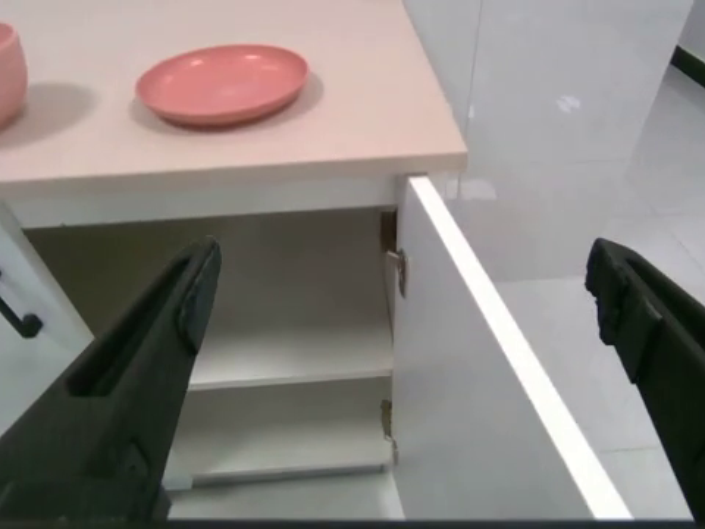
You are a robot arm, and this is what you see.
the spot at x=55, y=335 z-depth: 21.1 inches
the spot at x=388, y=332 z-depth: 27.4 inches
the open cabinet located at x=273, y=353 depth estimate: 27.0 inches
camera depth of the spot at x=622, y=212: 54.7 inches
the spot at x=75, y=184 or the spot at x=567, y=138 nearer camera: the spot at x=75, y=184
